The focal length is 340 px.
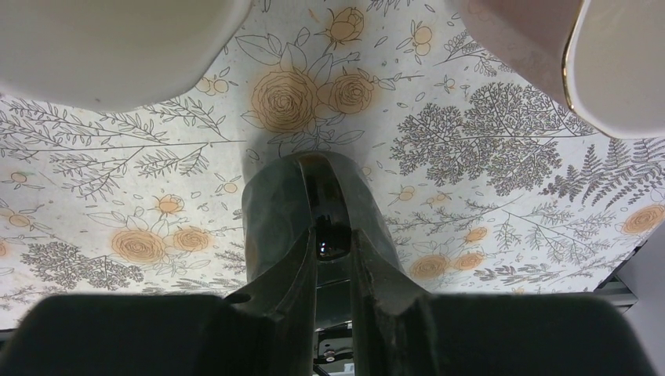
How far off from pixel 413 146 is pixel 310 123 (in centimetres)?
7.6

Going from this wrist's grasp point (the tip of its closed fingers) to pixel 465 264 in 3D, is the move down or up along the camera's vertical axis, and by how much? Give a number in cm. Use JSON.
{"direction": "down", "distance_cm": 5.5}

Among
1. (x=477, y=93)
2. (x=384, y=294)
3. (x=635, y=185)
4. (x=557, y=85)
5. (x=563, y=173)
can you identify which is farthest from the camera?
(x=635, y=185)

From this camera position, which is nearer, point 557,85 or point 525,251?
point 557,85

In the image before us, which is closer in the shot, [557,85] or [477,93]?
[557,85]

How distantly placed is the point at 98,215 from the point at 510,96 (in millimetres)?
301

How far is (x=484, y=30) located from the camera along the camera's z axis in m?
0.15

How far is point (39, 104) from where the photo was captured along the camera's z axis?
188mm

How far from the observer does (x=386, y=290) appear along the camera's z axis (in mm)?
79

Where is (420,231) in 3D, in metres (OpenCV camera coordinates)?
(0.075, 0.035, 0.299)

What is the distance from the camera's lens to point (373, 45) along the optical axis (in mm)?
192

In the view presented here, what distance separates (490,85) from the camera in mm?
217

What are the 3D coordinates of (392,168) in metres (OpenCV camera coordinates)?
(0.042, -0.018, 0.250)

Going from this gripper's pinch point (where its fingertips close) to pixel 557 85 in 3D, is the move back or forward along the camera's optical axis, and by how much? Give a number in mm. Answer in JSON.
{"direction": "back", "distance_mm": 50}

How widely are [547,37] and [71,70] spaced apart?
124 mm

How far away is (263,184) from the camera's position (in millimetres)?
198

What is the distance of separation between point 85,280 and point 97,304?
1.060 ft

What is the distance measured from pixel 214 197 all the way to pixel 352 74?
5.17 inches

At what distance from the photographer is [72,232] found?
0.25 m

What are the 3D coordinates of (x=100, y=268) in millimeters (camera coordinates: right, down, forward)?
(-195, 63, 278)

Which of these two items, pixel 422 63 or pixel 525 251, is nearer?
pixel 422 63

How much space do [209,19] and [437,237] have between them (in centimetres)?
27.2

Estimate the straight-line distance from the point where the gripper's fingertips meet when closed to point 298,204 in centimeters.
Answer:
3.0

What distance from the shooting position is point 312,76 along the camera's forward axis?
7.83 inches

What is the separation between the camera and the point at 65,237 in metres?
0.25

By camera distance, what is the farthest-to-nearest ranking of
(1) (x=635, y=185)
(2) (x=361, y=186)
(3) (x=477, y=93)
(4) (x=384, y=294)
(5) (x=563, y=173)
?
(1) (x=635, y=185) > (5) (x=563, y=173) > (3) (x=477, y=93) > (2) (x=361, y=186) > (4) (x=384, y=294)

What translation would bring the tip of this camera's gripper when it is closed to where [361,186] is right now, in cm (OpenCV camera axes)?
(1.6, -2.1, 4.2)
